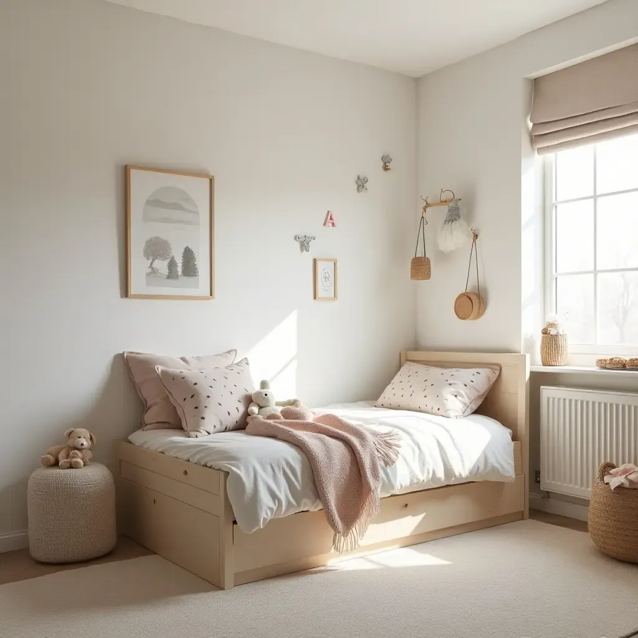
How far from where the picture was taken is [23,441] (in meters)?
3.13

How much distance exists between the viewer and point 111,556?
2.99 meters

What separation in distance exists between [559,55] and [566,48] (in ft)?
0.15

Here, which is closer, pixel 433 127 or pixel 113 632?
pixel 113 632

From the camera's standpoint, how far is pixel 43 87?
125 inches

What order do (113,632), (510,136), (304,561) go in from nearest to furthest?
1. (113,632)
2. (304,561)
3. (510,136)

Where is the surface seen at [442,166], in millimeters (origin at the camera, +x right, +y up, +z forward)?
(762, 938, 4305)

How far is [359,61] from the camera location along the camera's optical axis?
4.19m

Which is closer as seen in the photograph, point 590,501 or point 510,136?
point 590,501

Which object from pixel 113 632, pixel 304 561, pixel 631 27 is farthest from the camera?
pixel 631 27

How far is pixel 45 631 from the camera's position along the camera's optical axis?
2227 millimetres

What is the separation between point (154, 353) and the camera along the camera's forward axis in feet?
11.4

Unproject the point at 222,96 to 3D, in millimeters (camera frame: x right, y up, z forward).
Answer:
(-512, 1176, 3691)

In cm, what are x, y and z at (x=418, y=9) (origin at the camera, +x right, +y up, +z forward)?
(50, 154, 346)

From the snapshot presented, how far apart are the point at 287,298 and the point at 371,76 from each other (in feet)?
4.92

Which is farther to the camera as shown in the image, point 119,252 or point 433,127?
point 433,127

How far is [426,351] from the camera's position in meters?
4.28

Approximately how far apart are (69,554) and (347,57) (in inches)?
120

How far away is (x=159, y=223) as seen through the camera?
136 inches

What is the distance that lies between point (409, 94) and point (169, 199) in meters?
1.84

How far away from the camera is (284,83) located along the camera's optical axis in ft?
12.9

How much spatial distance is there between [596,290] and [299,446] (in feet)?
6.18

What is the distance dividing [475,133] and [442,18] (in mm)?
743
